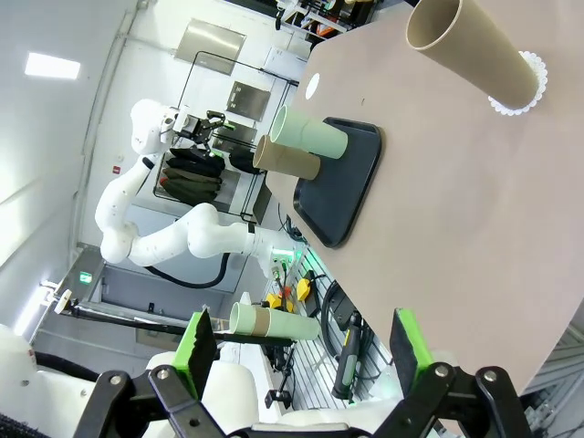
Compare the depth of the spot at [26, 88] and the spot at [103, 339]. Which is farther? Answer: That would be the spot at [103, 339].
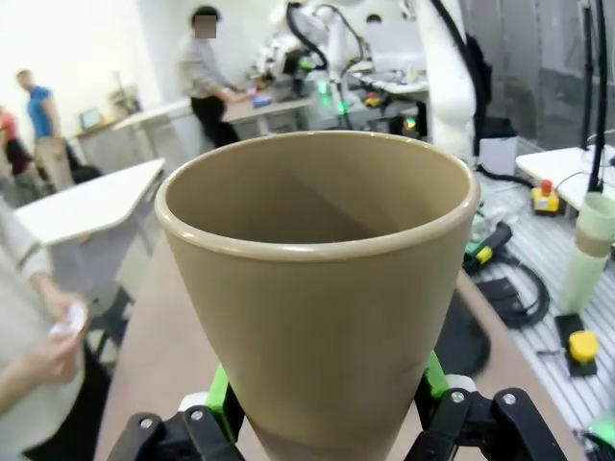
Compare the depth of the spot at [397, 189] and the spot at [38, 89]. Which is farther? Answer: That would be the spot at [38, 89].
